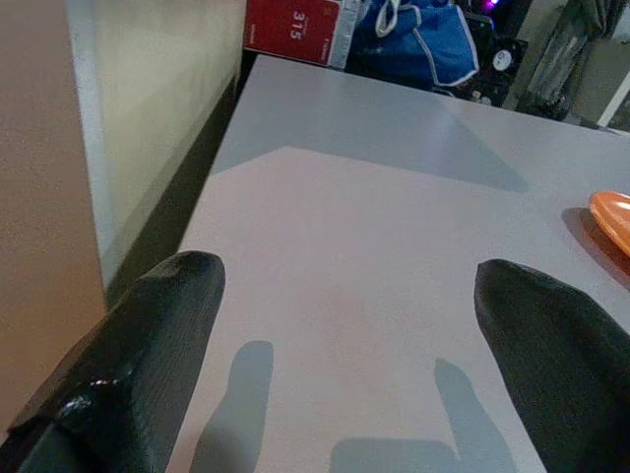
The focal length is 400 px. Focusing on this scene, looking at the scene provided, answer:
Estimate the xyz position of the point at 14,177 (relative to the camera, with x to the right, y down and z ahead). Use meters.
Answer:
(-0.139, -0.028, 0.181)

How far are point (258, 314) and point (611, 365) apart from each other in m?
0.14

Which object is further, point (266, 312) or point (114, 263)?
point (114, 263)

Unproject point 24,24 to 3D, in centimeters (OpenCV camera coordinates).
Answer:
(-10.8, -7.8, 14.6)

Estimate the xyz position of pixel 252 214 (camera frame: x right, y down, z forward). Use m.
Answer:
(-0.042, -0.015, 0.249)

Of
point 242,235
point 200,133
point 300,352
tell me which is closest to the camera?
point 300,352

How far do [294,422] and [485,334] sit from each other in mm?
75

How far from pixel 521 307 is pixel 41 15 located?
18.2cm

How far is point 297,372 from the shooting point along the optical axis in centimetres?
15.7

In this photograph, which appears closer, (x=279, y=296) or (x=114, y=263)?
(x=279, y=296)

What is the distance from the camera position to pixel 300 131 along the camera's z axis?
15.58 inches

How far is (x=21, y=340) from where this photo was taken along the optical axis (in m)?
0.24

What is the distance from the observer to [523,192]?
0.38 metres

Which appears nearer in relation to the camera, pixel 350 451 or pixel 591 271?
pixel 350 451

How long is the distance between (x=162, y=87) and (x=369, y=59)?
58.0 cm

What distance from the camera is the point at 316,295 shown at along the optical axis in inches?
7.81

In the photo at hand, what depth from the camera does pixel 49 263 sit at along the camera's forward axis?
0.21 meters

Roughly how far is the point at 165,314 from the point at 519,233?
29.7cm

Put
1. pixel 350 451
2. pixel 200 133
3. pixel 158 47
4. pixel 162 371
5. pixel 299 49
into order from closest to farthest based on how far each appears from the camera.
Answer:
1. pixel 162 371
2. pixel 350 451
3. pixel 158 47
4. pixel 200 133
5. pixel 299 49

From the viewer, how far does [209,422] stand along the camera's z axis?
13.4 centimetres

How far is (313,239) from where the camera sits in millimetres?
240

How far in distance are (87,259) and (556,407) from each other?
0.22m

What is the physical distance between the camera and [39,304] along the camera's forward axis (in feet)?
0.74
